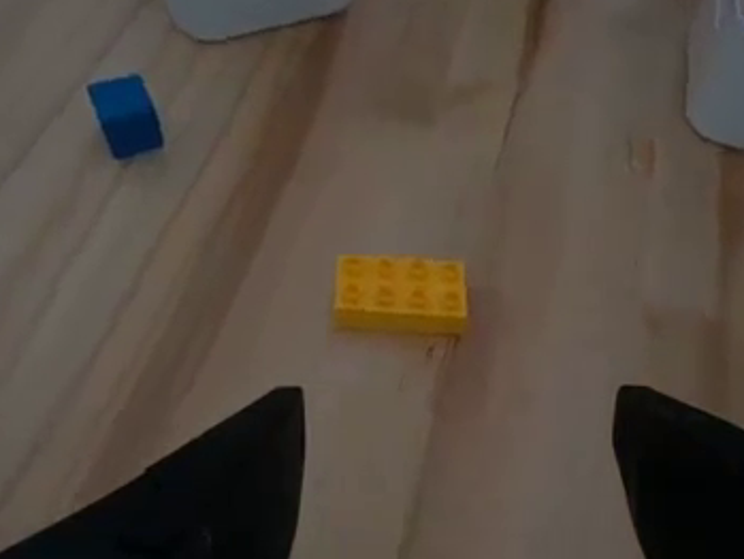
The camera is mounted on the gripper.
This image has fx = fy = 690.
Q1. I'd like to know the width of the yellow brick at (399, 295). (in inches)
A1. 1.5 inches.

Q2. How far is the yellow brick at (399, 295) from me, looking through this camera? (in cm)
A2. 33.4 centimetres.

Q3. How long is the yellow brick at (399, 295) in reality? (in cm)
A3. 6.6 centimetres.

